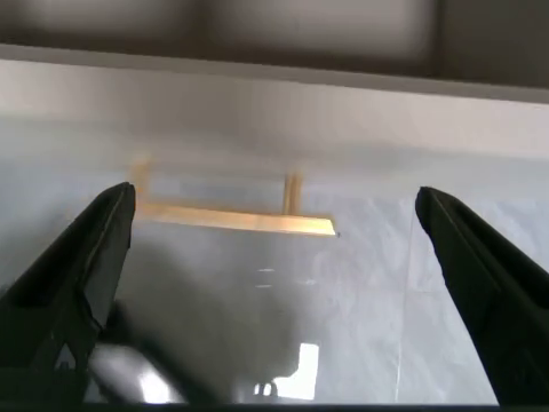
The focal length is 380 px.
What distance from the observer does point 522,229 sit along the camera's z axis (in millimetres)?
684

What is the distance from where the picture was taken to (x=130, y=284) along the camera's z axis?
66.3 centimetres

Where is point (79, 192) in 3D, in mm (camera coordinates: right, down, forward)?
(-355, -24, 657)

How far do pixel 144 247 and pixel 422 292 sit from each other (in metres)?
0.503

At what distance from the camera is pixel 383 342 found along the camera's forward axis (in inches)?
26.85

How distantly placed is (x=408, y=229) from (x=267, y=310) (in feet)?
0.953

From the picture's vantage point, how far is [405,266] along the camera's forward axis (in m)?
0.682

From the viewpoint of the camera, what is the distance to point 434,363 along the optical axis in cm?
68.5

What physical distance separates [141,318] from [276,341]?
0.812 feet

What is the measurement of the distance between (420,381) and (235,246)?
40.9 centimetres

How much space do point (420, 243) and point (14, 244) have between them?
73.1 centimetres

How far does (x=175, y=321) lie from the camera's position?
66.8 centimetres

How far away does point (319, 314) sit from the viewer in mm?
678

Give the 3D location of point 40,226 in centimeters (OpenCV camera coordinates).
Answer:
(-42.6, 3.6, 65.4)

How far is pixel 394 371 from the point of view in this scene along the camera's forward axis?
68.2 centimetres

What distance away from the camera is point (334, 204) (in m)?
0.675

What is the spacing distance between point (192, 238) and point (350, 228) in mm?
282

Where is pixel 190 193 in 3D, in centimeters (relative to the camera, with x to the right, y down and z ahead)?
(-15.2, -2.2, 66.6)
